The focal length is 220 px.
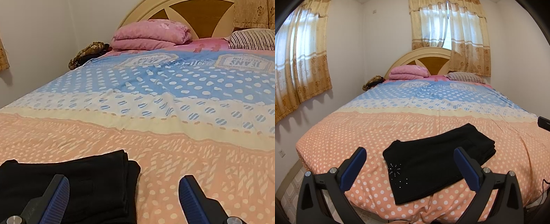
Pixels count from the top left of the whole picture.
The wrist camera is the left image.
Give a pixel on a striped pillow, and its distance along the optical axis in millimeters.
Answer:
(267, 41), 1219 millimeters

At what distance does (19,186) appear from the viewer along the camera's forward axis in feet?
1.06

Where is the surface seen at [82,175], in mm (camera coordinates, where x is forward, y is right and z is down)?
(330, -89, 105)

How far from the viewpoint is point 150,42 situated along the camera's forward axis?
58.72 inches

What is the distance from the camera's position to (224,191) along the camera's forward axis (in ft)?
0.94

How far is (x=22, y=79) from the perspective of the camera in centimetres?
173.8

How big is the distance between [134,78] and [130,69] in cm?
17.3

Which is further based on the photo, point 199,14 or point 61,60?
point 61,60

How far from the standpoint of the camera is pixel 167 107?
60.3cm

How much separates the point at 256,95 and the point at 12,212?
2.288 ft

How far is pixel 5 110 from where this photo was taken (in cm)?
82.3

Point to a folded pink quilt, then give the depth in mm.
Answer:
(152, 35), 1495 mm

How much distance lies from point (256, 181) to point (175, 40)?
1323mm

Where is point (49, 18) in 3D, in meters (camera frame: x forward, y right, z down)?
(1.924, -0.896, -0.991)

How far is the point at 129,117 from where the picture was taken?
1.913 feet

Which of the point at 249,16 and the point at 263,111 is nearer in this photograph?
the point at 263,111

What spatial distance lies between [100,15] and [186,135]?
200.1 cm

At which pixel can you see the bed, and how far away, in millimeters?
(225, 161), 355 millimeters

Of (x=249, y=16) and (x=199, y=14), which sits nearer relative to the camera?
(x=249, y=16)

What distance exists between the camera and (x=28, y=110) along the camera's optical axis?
0.77 m
